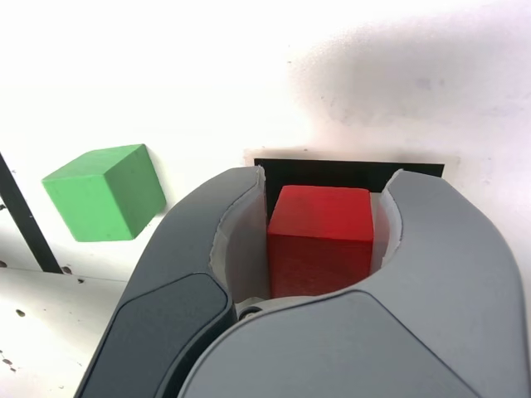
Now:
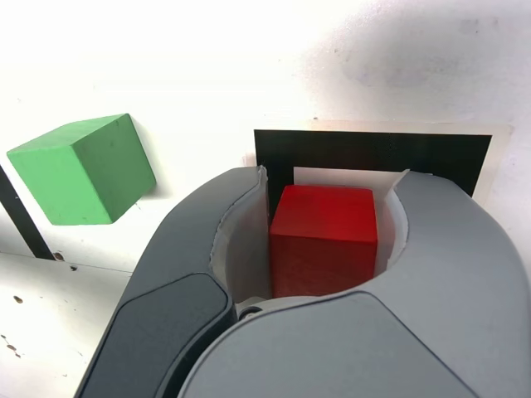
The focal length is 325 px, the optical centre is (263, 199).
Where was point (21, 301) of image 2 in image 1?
[23, 314]
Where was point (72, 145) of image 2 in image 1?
[103, 174]
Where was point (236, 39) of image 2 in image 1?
[241, 86]
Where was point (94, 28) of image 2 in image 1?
[118, 74]
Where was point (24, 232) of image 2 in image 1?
[34, 248]
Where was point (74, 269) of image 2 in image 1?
[81, 281]
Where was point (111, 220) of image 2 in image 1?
[132, 236]
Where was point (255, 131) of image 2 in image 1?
[255, 159]
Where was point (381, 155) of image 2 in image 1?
[359, 179]
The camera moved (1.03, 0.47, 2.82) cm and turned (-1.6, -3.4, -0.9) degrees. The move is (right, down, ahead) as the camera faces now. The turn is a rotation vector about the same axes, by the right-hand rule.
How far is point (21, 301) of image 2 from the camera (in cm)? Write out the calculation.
In image 1: (23, 314)
Lens distortion: small
Without the rotation = (23, 314) rotated by (1.6, 3.4, 0.9) degrees = (52, 296)
Disparity in x = 52 − 21 = 31 px
Pixels from centre = 52 − 263 = -211 px
Depth = (focal length × move right − pixels from centre × move ahead) / disparity = (325 × 1.03 − (-211) × 2.82) / 31 = (334.75 − (-595.02)) / 31 = 929.77 / 31 = 30.0 cm
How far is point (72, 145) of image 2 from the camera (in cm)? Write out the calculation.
In image 1: (103, 174)
Lens distortion: small
Without the rotation = (103, 174) rotated by (1.6, 3.4, 0.9) degrees = (126, 163)
Disparity in x = 126 − 72 = 54 px
Pixels from centre = 126 − 263 = -137 px
Depth = (focal length × move right − pixels from centre × move ahead) / disparity = (325 × 1.03 − (-137) × 2.82) / 54 = (334.75 − (-386.34)) / 54 = 721.09 / 54 = 13.4 cm
